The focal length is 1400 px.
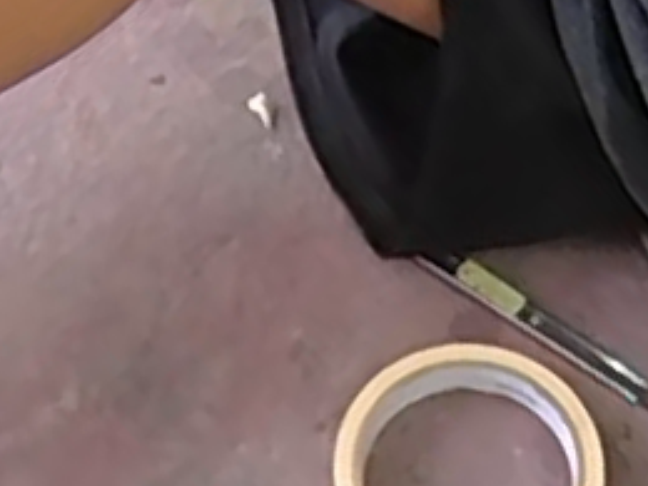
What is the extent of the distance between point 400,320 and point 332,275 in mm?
33

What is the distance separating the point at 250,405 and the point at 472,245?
0.347 feet

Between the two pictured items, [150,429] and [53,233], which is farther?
[53,233]

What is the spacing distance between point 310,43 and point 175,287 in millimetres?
129

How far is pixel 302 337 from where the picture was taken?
543 millimetres

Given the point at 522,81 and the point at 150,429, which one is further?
the point at 150,429

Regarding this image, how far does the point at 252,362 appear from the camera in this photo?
1.764 feet

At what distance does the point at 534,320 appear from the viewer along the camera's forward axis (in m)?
0.533

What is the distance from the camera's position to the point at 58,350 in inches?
21.61

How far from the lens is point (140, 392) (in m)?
0.535

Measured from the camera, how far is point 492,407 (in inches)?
20.42

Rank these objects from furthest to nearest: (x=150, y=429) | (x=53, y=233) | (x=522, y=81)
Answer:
(x=53, y=233)
(x=150, y=429)
(x=522, y=81)

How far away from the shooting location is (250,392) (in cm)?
53.2

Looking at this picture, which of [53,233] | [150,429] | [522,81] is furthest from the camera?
[53,233]

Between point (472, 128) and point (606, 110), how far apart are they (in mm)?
58

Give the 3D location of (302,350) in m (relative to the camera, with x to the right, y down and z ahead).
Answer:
(-0.008, 0.041, 0.540)

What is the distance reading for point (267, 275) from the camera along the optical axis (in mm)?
558

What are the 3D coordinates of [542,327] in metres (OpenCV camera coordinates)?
(0.083, 0.032, 0.531)

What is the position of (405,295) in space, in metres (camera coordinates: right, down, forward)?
(0.032, 0.021, 0.550)

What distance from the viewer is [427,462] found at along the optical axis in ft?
1.674

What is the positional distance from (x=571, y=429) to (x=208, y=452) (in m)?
0.134

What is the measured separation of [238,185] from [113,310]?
76 mm
